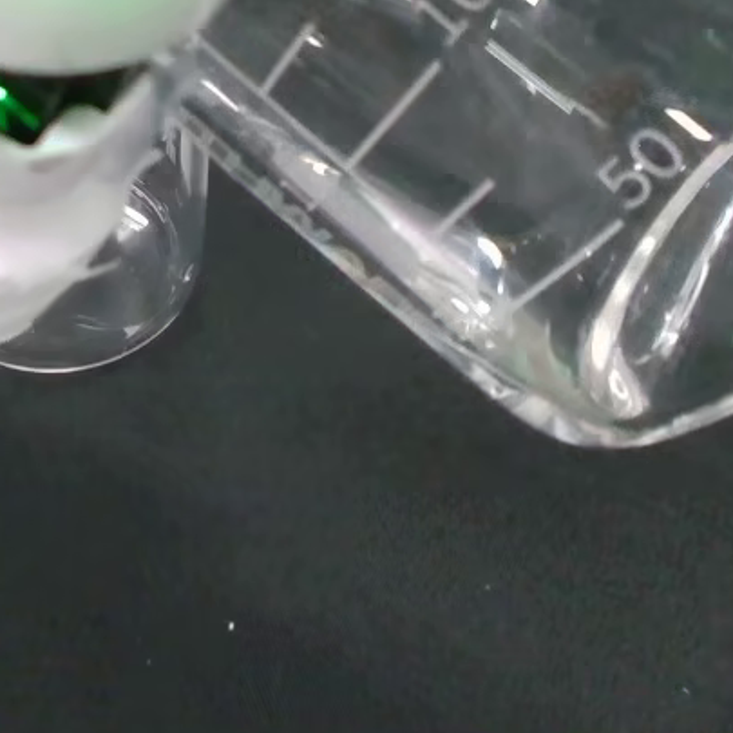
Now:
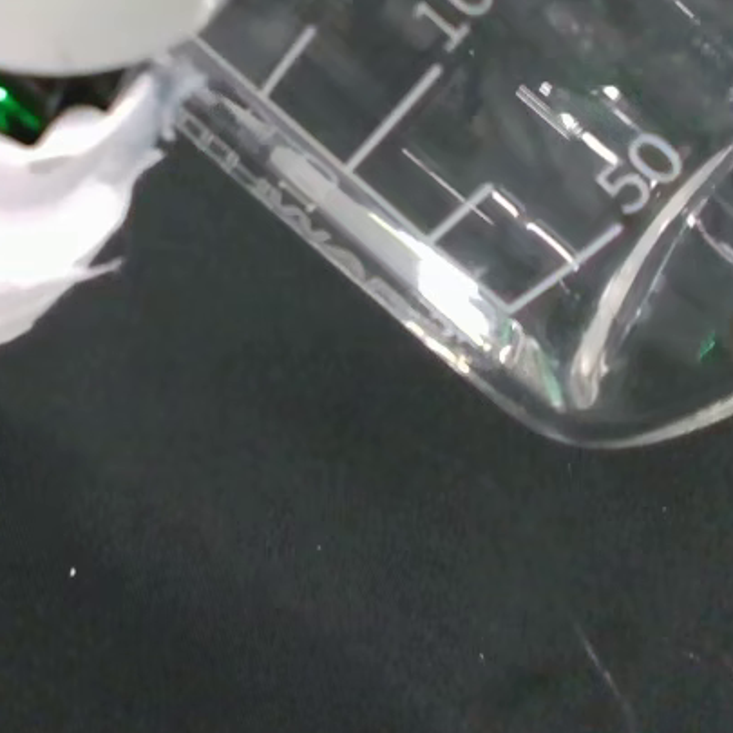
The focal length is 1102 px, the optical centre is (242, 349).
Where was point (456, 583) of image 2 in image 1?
[646, 615]
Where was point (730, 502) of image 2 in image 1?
out of view
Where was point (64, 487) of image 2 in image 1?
[216, 544]
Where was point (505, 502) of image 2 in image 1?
[687, 526]
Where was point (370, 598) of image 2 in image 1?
[551, 636]
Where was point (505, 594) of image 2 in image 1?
[703, 624]
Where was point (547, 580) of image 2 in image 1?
out of view
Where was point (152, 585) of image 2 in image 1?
[316, 636]
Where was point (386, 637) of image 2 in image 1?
[575, 678]
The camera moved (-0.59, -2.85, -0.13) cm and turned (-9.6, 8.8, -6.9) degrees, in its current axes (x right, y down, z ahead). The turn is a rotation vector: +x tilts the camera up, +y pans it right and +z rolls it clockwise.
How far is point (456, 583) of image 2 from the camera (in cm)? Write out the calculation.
In image 1: (646, 615)
Lens distortion: small
With the camera's turn undone = (646, 615) rotated by (9.6, -8.8, 6.9) degrees = (433, 452)
Parallax in y = 452 - 583 = -131 px
Pixels from centre = 452 - 349 = 103 px
Depth = (focal length * move down - pixels from centre * move ahead) / parallax = (1102 * (-2.85) - 103 * (-0.13)) / (-131) = (-3140.7 - (-13.39)) / (-131) = -3127.31 / (-131) = 23.9 cm
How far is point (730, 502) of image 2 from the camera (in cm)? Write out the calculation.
In image 1: out of view, so can't triangulate
Depth by eye ~ 26.1 cm
